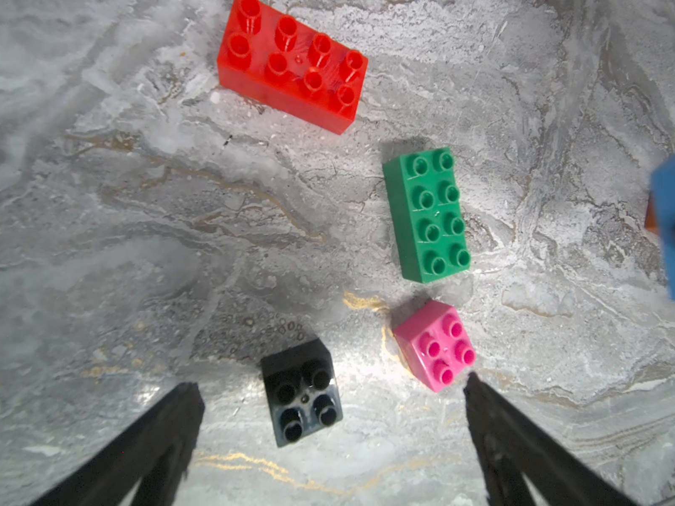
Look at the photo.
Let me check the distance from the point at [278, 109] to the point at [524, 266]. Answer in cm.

18.3 cm

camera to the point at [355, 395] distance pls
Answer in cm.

15.9 cm

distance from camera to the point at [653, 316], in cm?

24.1 cm

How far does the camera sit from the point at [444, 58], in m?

0.170 m

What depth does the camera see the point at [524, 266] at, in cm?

19.5 cm

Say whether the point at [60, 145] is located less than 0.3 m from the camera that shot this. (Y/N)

Y

